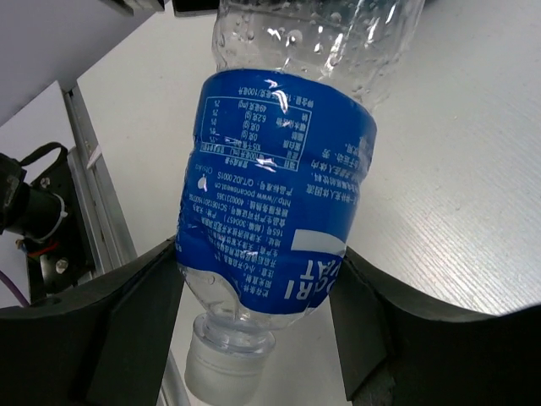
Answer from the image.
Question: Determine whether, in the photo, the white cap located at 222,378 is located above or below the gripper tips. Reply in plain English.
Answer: In the photo, the white cap located at 222,378 is below the gripper tips.

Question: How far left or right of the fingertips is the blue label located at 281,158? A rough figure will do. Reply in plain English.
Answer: Best guess: 1 centimetre right.

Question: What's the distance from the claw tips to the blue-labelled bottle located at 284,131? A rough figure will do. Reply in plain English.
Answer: I estimate 7 centimetres.

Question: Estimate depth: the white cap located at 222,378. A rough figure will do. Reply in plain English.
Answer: 11 centimetres, roughly.

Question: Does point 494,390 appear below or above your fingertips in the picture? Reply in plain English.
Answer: Point 494,390 appears below the fingertips in the picture.

